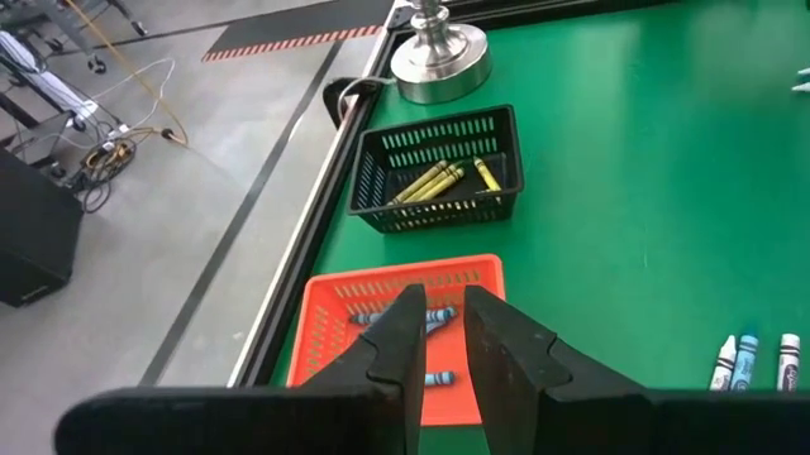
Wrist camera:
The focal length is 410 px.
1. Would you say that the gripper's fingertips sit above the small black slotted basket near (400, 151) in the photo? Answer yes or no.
No
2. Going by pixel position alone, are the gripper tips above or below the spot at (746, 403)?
Above
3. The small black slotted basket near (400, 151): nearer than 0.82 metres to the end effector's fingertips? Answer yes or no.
Yes
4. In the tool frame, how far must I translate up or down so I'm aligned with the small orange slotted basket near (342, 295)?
Down by 0.108 metres
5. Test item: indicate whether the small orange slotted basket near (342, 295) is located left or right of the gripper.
left
